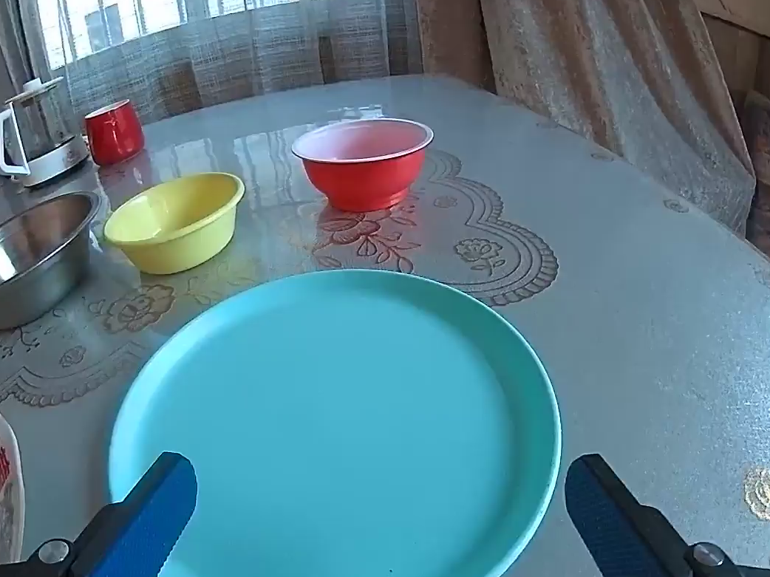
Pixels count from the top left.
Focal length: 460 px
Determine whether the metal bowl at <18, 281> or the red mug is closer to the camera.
metal bowl
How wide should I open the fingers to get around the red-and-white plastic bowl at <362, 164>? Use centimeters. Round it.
9
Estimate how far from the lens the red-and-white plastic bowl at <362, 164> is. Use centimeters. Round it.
31
